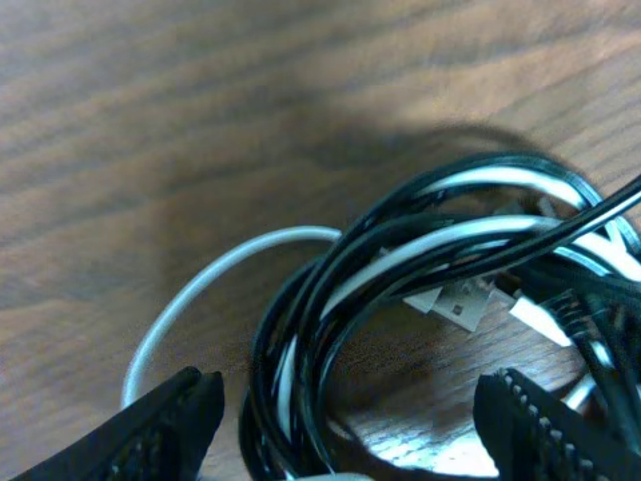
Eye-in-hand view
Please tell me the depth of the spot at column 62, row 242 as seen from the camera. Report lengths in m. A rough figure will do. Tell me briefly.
The spot at column 62, row 242 is at a depth of 0.13 m.
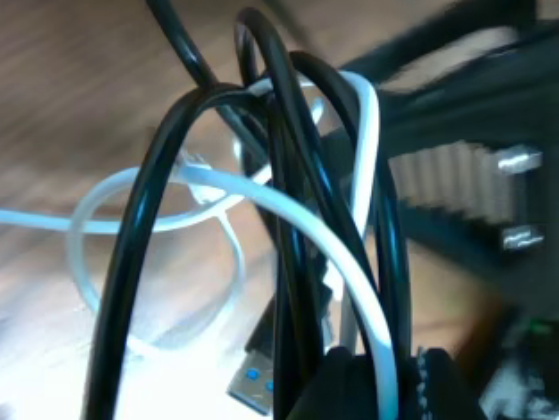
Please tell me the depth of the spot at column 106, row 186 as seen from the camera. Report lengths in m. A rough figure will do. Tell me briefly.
The spot at column 106, row 186 is at a depth of 0.23 m.
